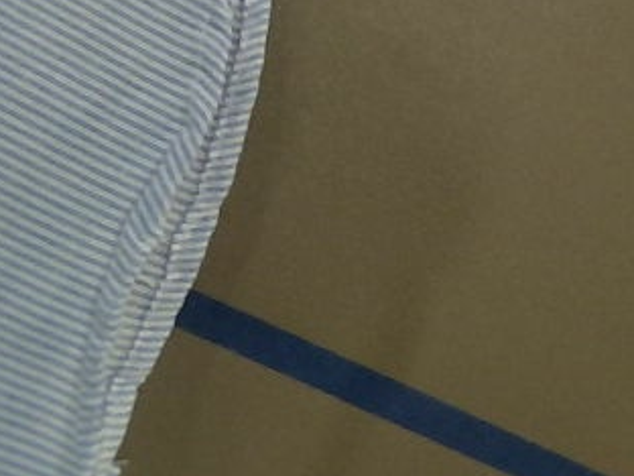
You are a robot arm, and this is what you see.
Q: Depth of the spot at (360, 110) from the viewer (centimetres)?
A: 22.8 centimetres.
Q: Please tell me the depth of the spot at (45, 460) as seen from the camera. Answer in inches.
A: 7.9 inches.
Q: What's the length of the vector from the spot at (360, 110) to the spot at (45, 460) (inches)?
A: 4.3 inches.
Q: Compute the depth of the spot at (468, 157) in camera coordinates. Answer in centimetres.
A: 23.6 centimetres.
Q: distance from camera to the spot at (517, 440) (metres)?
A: 0.242 metres.
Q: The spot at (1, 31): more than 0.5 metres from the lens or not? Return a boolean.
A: False
